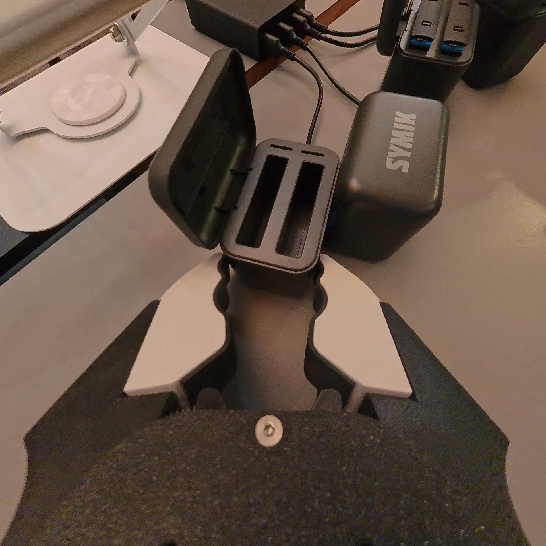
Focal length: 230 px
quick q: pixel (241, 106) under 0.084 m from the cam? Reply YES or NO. NO
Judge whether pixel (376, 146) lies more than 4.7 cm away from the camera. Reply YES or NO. YES
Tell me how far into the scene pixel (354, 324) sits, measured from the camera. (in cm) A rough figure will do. 8 cm
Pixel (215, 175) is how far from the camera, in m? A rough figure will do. 0.10 m
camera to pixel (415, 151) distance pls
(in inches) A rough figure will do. 4 in
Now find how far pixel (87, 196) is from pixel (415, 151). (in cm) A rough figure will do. 22 cm
